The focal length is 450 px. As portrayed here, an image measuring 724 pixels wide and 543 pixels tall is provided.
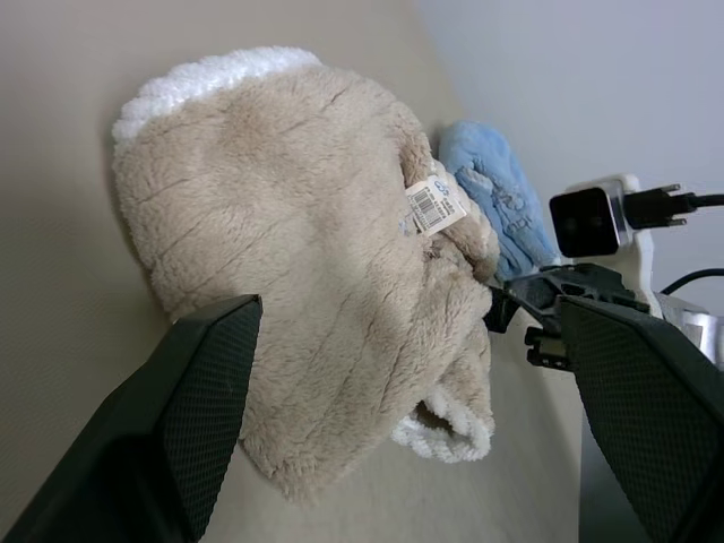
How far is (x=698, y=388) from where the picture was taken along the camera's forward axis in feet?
0.203

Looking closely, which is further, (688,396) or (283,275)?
(283,275)

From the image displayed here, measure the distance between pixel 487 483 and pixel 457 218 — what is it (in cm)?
14.4

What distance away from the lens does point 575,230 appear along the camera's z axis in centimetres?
27.2

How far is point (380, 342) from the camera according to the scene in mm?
135

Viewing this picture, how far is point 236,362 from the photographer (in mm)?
86

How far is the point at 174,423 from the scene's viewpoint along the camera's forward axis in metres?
0.062

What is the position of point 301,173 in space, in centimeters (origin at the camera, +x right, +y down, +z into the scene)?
(-1.7, -2.9, 12.8)

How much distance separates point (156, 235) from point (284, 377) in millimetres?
46

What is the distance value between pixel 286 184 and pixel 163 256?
0.039 meters

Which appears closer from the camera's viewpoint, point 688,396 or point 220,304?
point 688,396

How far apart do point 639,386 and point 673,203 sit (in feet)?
0.731

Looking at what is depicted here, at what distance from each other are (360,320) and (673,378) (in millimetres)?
84

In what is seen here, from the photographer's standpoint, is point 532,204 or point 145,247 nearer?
point 145,247

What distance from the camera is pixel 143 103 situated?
107mm

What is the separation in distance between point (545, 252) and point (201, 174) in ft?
1.074

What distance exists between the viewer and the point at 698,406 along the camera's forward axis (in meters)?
0.060

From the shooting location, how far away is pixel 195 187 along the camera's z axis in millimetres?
106

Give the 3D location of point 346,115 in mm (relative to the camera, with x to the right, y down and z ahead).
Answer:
(-5, -52, 145)

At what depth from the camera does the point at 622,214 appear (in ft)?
0.850

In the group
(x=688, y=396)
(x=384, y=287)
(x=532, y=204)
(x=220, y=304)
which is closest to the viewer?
(x=688, y=396)

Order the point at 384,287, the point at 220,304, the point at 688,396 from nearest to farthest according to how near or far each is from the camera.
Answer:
the point at 688,396
the point at 220,304
the point at 384,287

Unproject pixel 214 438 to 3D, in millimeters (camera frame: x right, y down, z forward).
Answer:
(-25, 28, 76)
